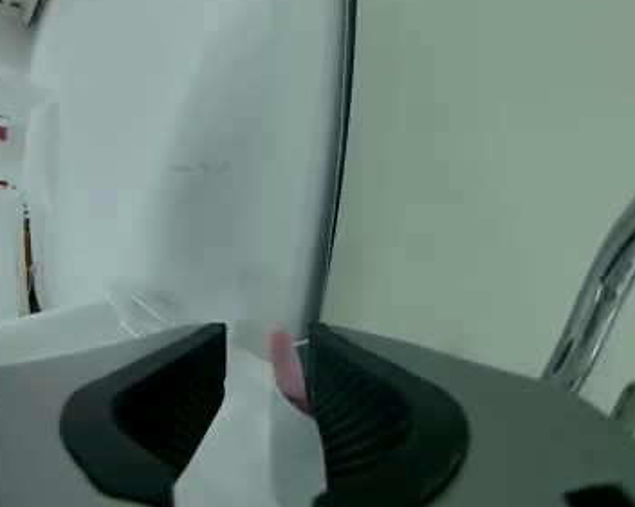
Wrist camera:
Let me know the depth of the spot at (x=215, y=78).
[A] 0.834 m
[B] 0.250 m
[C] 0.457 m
B
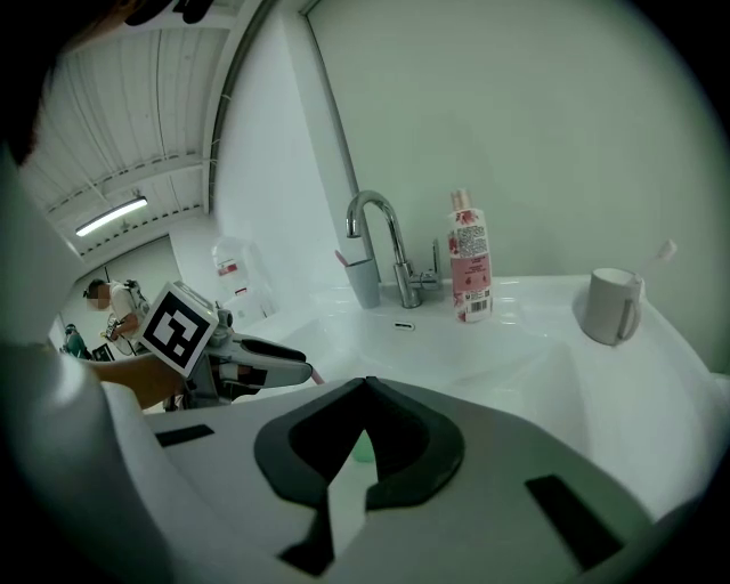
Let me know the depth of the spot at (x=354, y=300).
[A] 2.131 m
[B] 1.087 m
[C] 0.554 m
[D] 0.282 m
C
